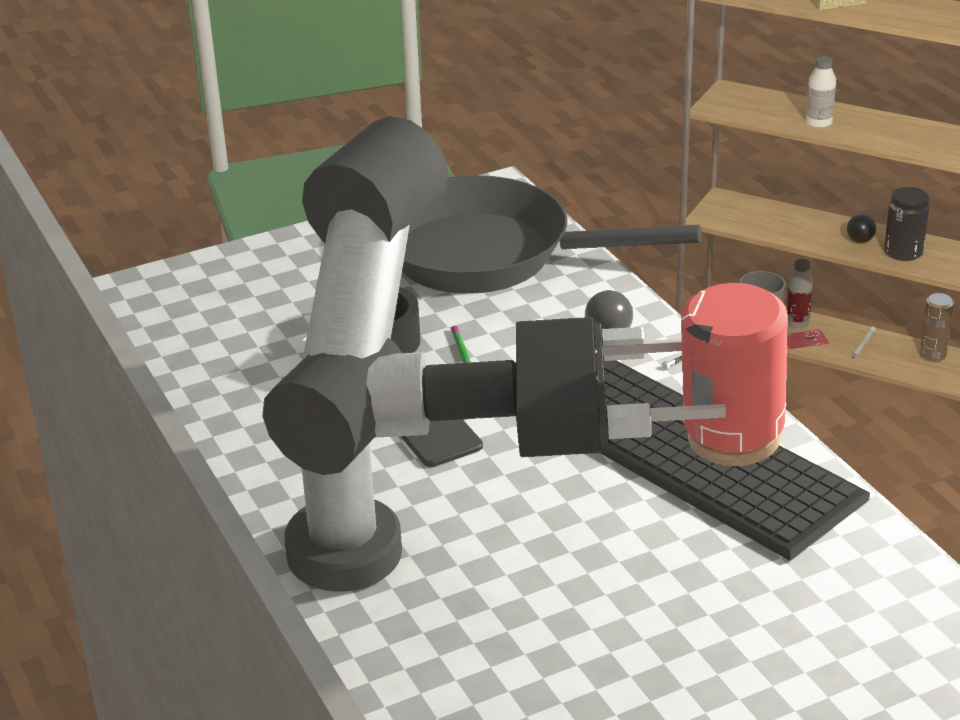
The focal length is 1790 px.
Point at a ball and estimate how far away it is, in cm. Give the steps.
Pixel: (610, 310)
Edge pixels: (584, 311), (631, 308)
Size in the image = sqrt((631 - 584)^2 + (311 - 308)^2) = 47 px
True size: about 5.4 cm
Depth = focal length * true size / size in the image = 1790 * 5.4 / 47 = 205.7 cm
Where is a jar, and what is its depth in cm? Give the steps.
Pixel: (735, 371)
Edge pixels: (734, 283), (734, 465)
Size in the image = 465 - 283 = 182 px
True size: about 14.7 cm
Depth = focal length * true size / size in the image = 1790 * 14.7 / 182 = 144.6 cm
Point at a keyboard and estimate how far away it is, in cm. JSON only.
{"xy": [736, 497], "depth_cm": 179.9}
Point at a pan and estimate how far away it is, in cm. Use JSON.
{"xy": [505, 235], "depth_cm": 226.3}
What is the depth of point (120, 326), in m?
1.66
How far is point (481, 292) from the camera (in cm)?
215.9
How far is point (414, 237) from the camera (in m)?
2.27
